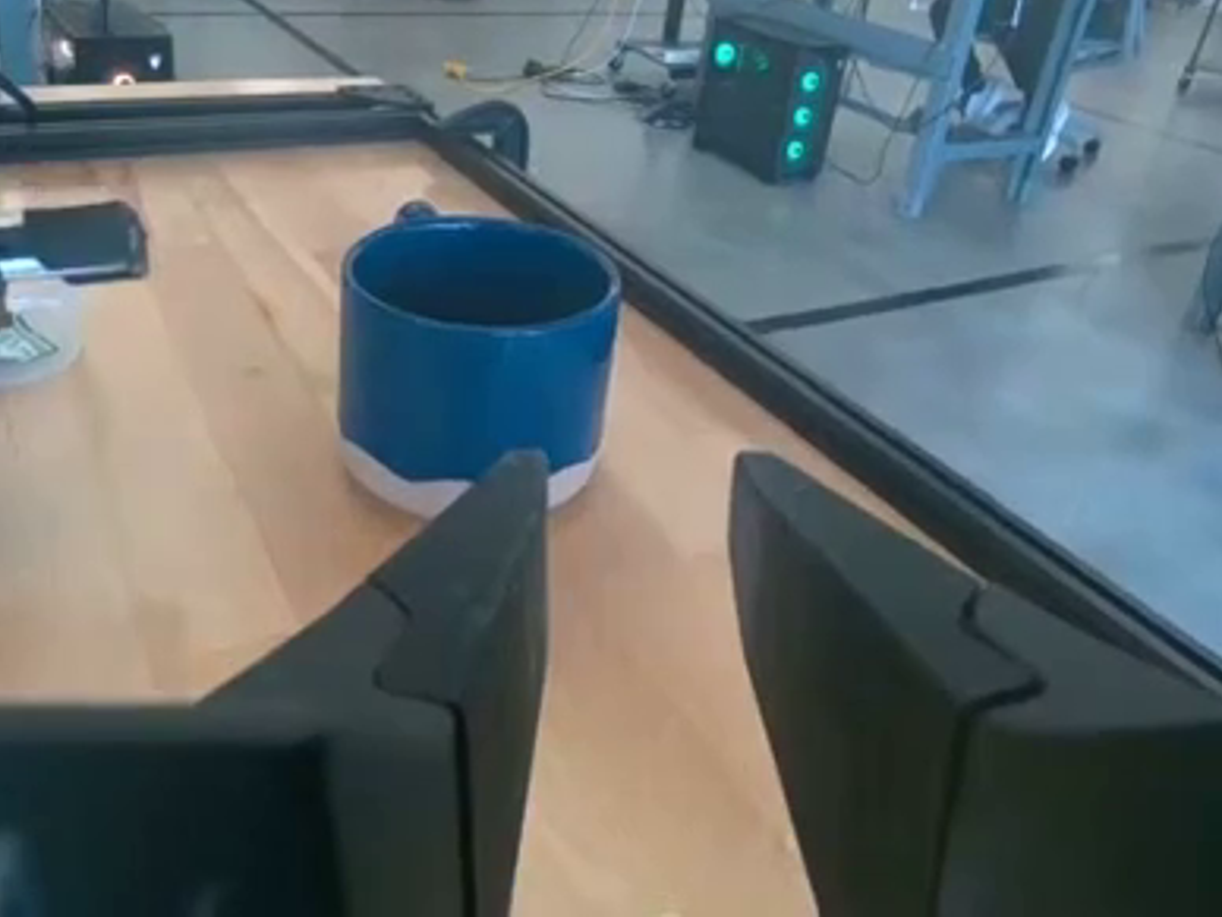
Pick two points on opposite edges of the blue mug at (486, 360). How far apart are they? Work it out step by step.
Real size ≈ 9.5 cm
Edge pixels: (342, 356), (612, 364)
Size in pixels = √((612 − 342)² + (364 − 356)²) = 270 px
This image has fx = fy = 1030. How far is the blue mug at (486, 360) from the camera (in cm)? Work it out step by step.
Distance from the camera = focal length × real size ÷ size in pixels = 1030 × 9.5 ÷ 270 = 36.2 cm
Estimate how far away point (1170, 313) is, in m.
2.713
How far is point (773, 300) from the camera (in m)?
2.530
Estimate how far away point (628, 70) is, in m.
4.119
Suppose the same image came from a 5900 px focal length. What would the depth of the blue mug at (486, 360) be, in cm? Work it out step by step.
Distance from the camera = focal length × real size ÷ size in pixels = 5900 × 9.5 ÷ 270 = 207.6 cm
